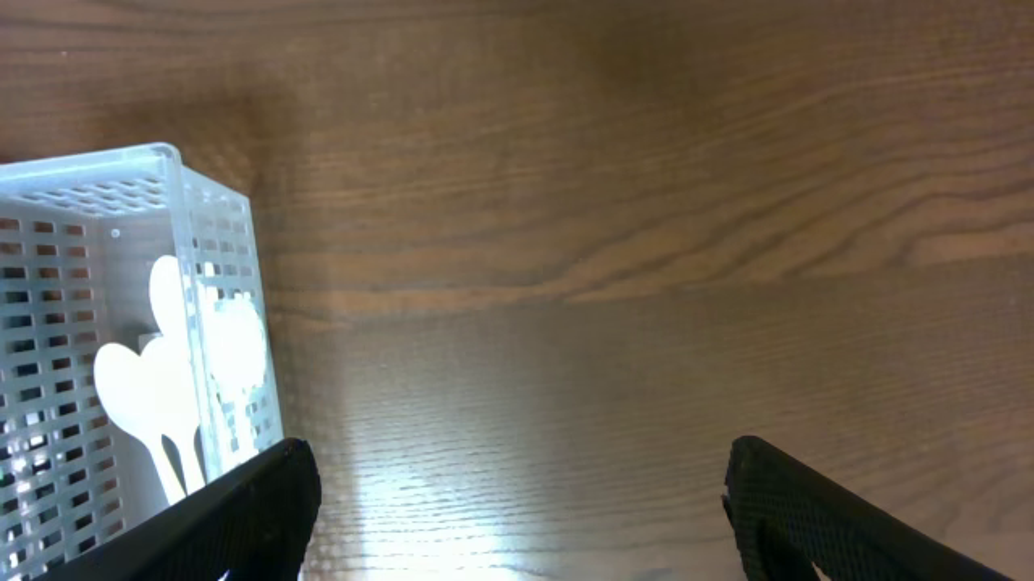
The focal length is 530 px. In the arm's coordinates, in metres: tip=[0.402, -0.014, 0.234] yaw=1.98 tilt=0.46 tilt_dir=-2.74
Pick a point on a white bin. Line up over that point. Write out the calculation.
White bin: at (113, 208)
Where the gripper would land: (512, 353)
Gap right in the picture ~ -0.247 m
Gap up in the picture ~ 0.090 m
Picture right, in the arm's axes = (cos(yaw), sin(yaw)) = (cos(1.98), sin(1.98)) = (-0.398, 0.917)
Picture up, in the arm's axes = (-sin(yaw), cos(yaw)) = (-0.917, -0.398)
Move = gap right * picture right + gap up * picture up = -0.247 * (-0.398, 0.917) + 0.090 * (-0.917, -0.398) = (0.016, -0.262) m
Goal = tip + move = (0.402, -0.014) + (0.016, -0.262) = (0.418, -0.276) m
Length of the move = sqrt(0.016**2 + (-0.262)**2) = 0.262 m
Already lined up (within 0.02 m)? 0.262 >= 0.02, so no
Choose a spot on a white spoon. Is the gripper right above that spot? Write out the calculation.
White spoon: at (123, 389)
Where the gripper would land: (512, 353)
Gap right in the picture ~ -0.242 m
Gap up in the picture ~ -0.023 m
Picture right, in the arm's axes = (cos(yaw), sin(yaw)) = (cos(1.98), sin(1.98)) = (-0.398, 0.917)
Picture up, in the arm's axes = (-sin(yaw), cos(yaw)) = (-0.917, -0.398)
Move = gap right * picture right + gap up * picture up = -0.242 * (-0.398, 0.917) + (-0.023) * (-0.917, -0.398) = (0.117, -0.213) m
Goal = tip + move = (0.402, -0.014) + (0.117, -0.213) = (0.519, -0.227) m
Length of the move = sqrt(0.117**2 + (-0.213)**2) = 0.243 m
Lined up (within 0.02 m)? 0.243 >= 0.02, so no
